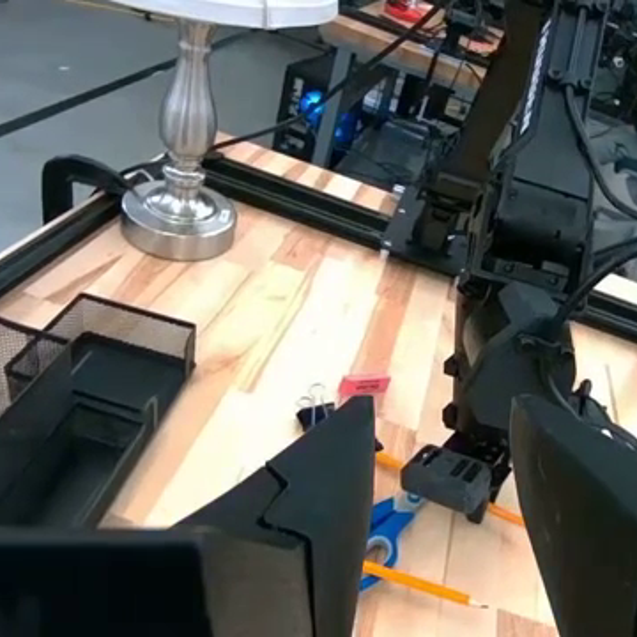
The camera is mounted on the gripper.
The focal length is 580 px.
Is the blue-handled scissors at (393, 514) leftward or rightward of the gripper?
Left!
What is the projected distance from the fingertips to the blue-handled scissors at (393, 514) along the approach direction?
28.0 centimeters ahead.
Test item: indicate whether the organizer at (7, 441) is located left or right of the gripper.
Looks like left.
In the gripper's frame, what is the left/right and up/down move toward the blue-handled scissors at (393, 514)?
Move 1.2 centimeters to the left and 24.1 centimeters down.
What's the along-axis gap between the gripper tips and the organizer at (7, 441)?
Close to 20.5 centimeters.
